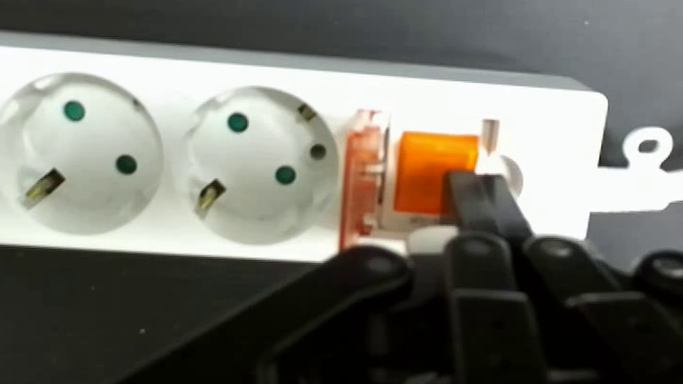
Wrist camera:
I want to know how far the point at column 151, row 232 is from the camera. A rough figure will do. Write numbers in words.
Seven inches.
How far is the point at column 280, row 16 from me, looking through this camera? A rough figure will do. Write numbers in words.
Eight inches.
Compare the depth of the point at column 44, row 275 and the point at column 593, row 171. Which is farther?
The point at column 44, row 275.
